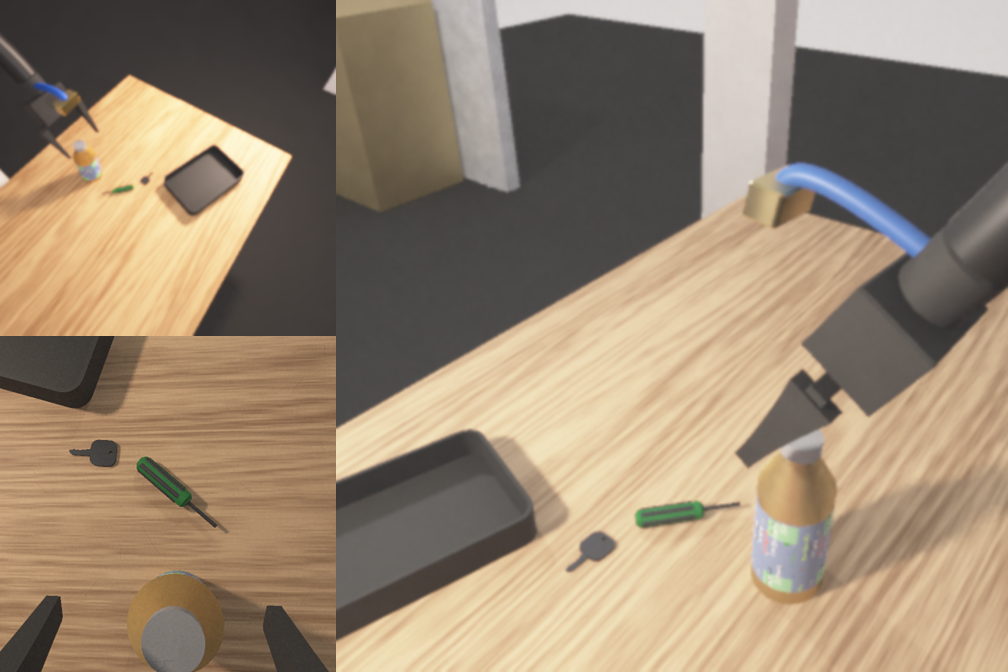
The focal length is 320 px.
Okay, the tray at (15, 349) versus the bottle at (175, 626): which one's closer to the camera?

the bottle

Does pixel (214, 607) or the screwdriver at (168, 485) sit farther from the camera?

the screwdriver at (168, 485)

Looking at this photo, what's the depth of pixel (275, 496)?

12 inches

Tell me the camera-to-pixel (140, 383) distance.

13 inches

